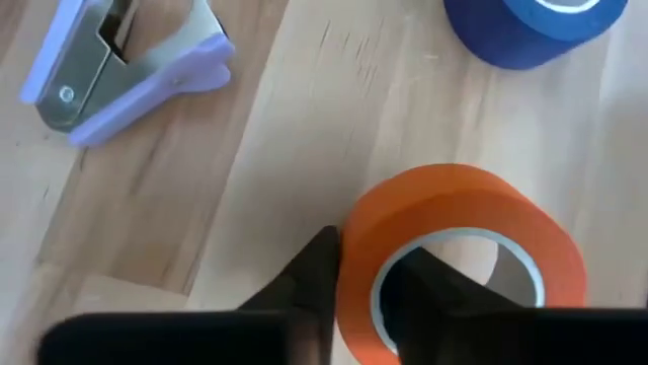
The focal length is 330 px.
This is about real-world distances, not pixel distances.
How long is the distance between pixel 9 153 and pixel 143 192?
0.037m

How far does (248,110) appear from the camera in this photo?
10.5cm

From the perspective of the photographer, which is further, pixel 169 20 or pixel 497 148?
pixel 497 148

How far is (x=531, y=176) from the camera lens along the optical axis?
12.8 centimetres

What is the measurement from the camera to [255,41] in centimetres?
10.6

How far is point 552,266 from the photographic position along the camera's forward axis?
0.275ft

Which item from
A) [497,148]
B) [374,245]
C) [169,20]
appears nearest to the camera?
[374,245]

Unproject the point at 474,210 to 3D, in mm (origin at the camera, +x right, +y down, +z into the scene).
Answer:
(36, 6, 80)

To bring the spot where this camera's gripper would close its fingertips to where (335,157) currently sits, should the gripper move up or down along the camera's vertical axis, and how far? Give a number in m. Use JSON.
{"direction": "up", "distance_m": 0.027}

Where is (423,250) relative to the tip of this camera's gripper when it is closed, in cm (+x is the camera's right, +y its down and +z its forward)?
(1.4, -0.1, -2.5)

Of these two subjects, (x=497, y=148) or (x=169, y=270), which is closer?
(x=169, y=270)

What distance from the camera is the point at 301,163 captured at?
0.109 m

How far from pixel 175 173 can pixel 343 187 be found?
5.4 centimetres

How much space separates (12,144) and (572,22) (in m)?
0.180

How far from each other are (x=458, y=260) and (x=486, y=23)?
0.085 meters

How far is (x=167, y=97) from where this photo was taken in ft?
0.324

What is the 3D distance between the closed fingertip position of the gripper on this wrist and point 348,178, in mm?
21

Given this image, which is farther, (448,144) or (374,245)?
(448,144)

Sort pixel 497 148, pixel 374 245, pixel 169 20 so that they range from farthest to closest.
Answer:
1. pixel 497 148
2. pixel 169 20
3. pixel 374 245

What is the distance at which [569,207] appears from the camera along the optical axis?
13.1 centimetres

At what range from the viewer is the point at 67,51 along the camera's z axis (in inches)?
3.27

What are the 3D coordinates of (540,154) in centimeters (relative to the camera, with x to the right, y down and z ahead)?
(8.4, -1.2, 12.9)

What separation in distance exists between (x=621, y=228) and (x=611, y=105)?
52 mm

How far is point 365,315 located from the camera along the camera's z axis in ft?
0.279

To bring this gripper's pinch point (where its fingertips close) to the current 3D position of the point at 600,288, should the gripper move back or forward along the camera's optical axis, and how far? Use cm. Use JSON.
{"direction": "forward", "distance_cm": 2.4}

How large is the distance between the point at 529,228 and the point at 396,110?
0.189 ft

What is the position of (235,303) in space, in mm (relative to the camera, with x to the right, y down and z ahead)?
(-30, 38, 103)
